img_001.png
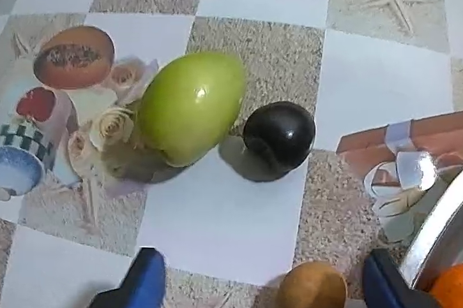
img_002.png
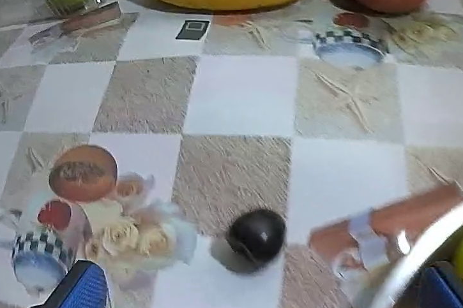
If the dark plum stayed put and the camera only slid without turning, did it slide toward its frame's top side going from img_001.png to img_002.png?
yes

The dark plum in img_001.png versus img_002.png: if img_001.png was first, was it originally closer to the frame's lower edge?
no

